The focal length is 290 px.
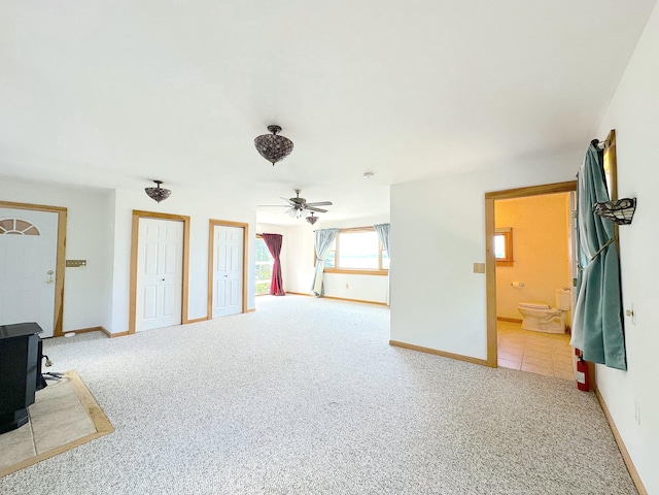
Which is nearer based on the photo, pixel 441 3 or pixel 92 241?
pixel 441 3

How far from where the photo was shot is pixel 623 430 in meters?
1.76

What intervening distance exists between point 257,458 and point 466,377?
6.98 ft

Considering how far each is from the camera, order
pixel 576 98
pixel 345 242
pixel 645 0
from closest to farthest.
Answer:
pixel 645 0
pixel 576 98
pixel 345 242

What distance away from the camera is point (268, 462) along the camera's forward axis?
168 centimetres

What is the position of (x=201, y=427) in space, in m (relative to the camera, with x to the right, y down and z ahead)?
(-0.91, 1.28, 2.03)

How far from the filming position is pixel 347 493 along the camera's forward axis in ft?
4.79

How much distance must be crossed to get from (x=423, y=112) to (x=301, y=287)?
739 cm

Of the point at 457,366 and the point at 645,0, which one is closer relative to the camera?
the point at 645,0

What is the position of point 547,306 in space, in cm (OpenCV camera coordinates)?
(359, 98, 470)

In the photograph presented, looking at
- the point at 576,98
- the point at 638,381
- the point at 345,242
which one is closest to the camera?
the point at 638,381

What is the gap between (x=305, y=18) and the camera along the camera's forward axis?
126 centimetres

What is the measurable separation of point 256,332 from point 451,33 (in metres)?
4.34

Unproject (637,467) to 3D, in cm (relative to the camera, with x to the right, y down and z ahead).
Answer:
(163, 116, 151)

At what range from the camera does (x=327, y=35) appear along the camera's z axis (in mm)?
1355

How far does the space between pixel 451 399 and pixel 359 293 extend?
5.19 metres

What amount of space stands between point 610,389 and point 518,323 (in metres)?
3.53

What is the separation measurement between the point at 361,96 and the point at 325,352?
115 inches

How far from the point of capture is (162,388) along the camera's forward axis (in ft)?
8.63

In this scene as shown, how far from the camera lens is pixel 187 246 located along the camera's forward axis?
5062mm

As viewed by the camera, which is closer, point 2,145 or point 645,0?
point 645,0

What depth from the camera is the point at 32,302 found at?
410 cm

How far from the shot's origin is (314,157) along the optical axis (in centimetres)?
296
